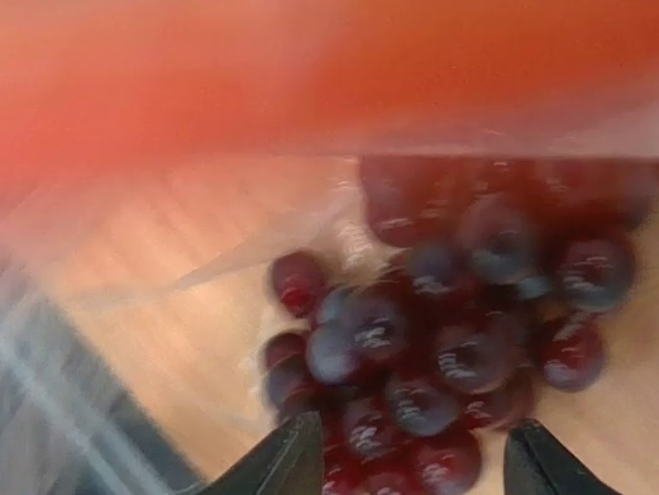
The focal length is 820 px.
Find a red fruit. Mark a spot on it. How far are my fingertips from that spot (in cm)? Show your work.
Where the fingertips would meet: at (408, 434), depth: about 14.9 cm
Red fruit: at (448, 458), depth: about 21.5 cm
Ahead = object depth - fingertip depth = 21.5 - 14.9 = 6.6 cm
Right of the fingertips: about 1.0 cm
Down from the fingertips: about 1.4 cm
Straight-line distance = sqrt(ahead^2 + right^2 + down^2) = sqrt(6.6^2 + 1.0^2 + 1.4^2) = 6.8 cm
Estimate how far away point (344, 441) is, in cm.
22.0
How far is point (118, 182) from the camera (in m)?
0.321
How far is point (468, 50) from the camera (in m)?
0.236
